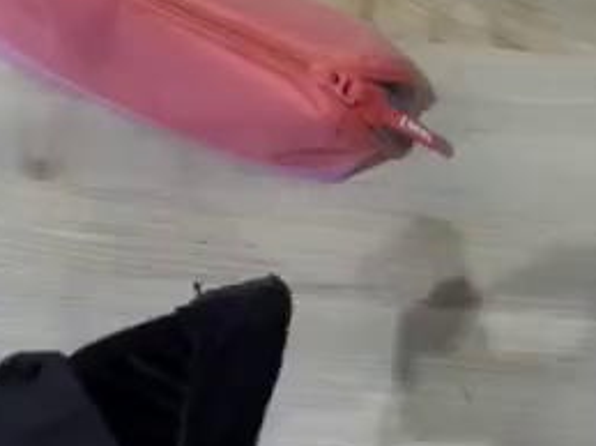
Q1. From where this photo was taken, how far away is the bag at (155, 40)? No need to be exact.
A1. About 15 inches.

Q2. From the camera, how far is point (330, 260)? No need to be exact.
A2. 17 inches.

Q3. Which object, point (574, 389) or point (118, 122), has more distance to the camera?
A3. That's point (118, 122).

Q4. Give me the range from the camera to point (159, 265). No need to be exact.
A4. It's 18 inches away.

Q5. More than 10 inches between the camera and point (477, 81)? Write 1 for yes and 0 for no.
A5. 1

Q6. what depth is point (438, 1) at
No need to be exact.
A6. About 17 inches.

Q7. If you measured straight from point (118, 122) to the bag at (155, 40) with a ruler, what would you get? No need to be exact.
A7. Roughly 4 inches.

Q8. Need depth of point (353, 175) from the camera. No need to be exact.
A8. Looks like 17 inches.

